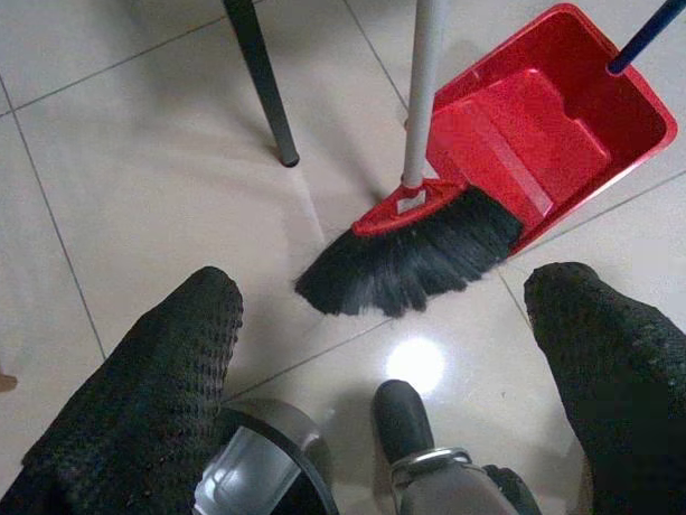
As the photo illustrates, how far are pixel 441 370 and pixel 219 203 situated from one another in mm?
405

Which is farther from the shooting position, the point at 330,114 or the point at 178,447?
the point at 330,114

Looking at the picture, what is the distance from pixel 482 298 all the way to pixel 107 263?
21.86 inches

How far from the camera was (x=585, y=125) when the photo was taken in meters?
0.678

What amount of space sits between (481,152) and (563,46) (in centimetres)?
18.1

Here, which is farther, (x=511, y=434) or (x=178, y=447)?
(x=511, y=434)

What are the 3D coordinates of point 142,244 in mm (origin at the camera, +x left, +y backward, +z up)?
(302, -688, 19)

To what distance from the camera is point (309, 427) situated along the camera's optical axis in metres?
0.615

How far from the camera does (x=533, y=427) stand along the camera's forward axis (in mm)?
616

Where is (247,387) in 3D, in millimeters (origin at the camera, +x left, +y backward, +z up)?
(135, -645, -184)

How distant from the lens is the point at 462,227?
24.39 inches

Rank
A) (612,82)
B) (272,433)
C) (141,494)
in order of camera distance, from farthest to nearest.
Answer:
(612,82)
(272,433)
(141,494)

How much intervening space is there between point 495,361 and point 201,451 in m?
0.612

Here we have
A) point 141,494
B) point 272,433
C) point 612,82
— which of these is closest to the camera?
point 141,494

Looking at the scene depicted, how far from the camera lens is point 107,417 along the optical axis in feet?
0.198

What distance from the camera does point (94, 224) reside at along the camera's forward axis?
697 millimetres

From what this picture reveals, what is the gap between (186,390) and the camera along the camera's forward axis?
7.3cm

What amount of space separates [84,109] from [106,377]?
81.0 centimetres

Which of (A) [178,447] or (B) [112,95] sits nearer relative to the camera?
(A) [178,447]

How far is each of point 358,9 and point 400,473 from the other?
2.241 feet

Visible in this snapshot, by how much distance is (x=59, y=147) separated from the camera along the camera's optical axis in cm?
72.3

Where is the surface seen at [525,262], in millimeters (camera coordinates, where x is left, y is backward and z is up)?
(-262, -650, -7)

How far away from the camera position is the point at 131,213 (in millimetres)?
697
